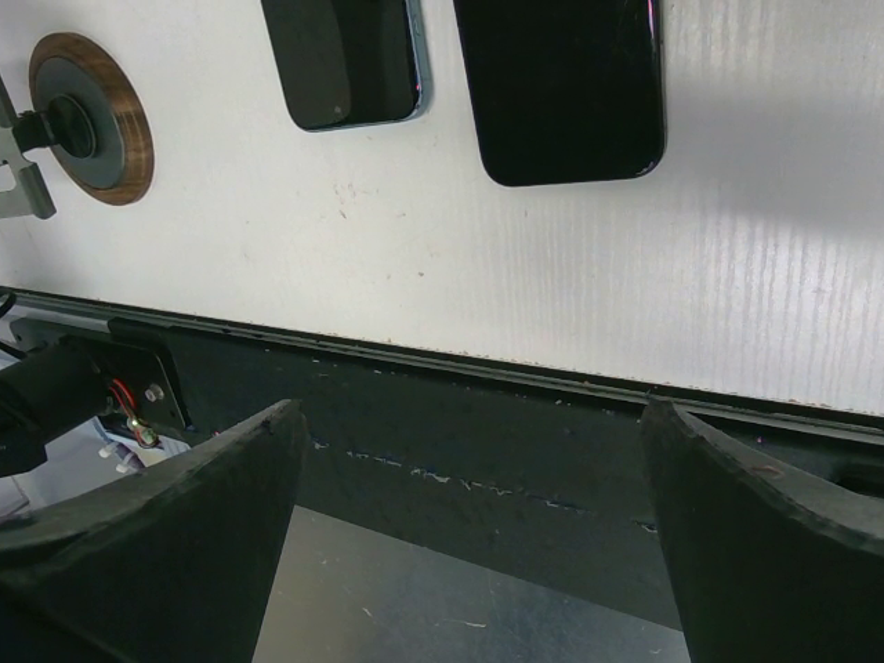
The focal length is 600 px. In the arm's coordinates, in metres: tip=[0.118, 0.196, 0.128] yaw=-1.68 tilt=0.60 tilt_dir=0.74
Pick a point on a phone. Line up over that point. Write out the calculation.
Phone: pixel (562, 55)
Where the gripper would land: (610, 259)
Gap right in the image ≈ -0.022 m
Gap up in the image ≈ 0.074 m
Image right, in the arm's axes = (cos(yaw), sin(yaw)) = (cos(-1.68), sin(-1.68)) = (-0.109, -0.994)
Image up, in the arm's axes = (-sin(yaw), cos(yaw)) = (0.994, -0.109)
Move = gap right × image right + gap up × image up = -0.022 × (-0.109, -0.994) + 0.074 × (0.994, -0.109) = (0.076, 0.014) m
Target = tip + move = (0.118, 0.196) + (0.076, 0.014) = (0.194, 0.210) m
Length of the move = √(0.076² + 0.014²) = 0.077 m
Lined up before moving (within 0.02 m)? 0.077 ≥ 0.02, so no
